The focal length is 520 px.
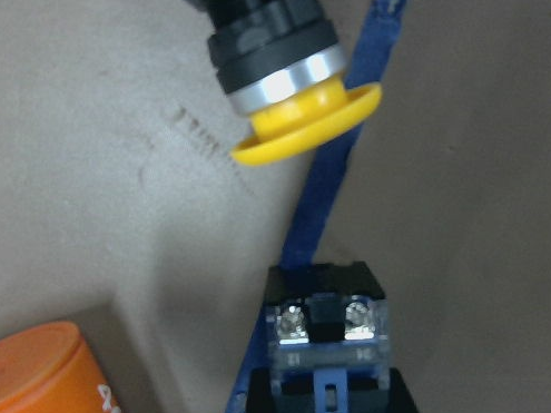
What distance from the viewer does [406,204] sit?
15.3 centimetres

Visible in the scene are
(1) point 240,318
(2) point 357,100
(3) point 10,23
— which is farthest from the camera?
(1) point 240,318

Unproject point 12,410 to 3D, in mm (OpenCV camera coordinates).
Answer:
(-60, 46, 117)

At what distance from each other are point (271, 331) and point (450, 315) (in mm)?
69

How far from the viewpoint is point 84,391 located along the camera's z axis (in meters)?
0.133

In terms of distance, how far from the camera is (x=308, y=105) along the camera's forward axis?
114 mm

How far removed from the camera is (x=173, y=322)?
6.34 inches

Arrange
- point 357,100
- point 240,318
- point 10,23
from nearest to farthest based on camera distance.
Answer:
point 357,100
point 10,23
point 240,318

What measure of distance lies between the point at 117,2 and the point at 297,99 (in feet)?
0.192

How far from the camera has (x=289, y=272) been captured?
0.494ft

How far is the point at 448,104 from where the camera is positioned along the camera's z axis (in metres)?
0.145

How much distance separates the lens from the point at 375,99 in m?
0.118

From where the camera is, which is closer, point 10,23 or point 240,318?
point 10,23

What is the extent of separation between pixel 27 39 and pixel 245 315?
3.89 inches

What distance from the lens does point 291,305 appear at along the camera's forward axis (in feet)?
0.411

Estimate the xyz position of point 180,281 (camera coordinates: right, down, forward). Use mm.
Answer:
(-29, 23, 157)

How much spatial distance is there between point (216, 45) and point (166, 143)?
0.040 m

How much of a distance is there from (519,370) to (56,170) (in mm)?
159

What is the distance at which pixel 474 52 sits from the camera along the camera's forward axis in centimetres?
14.2

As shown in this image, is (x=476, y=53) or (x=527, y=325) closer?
(x=476, y=53)

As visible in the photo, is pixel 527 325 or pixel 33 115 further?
pixel 527 325

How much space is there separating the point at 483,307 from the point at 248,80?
10.6cm

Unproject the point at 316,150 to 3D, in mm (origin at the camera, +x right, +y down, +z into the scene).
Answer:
(12, -16, 149)
